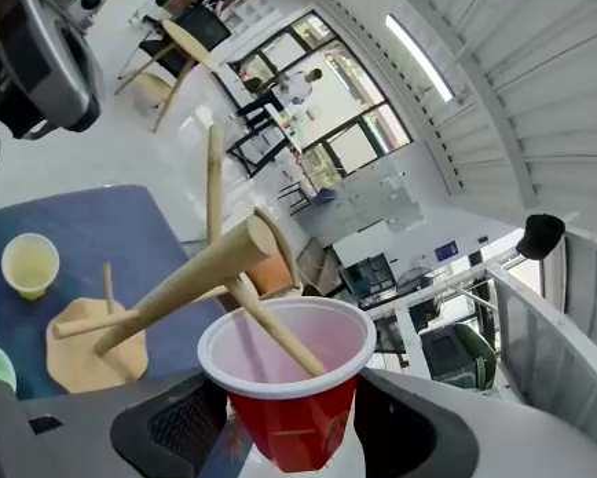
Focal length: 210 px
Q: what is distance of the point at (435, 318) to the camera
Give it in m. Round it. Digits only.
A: 3.68
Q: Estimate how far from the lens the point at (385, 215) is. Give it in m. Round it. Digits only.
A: 3.47
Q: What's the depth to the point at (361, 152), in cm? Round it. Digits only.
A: 384
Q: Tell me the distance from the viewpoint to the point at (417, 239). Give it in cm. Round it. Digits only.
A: 363
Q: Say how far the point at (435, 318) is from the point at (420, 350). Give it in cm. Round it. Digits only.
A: 419
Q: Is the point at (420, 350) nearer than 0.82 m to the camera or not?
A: Yes
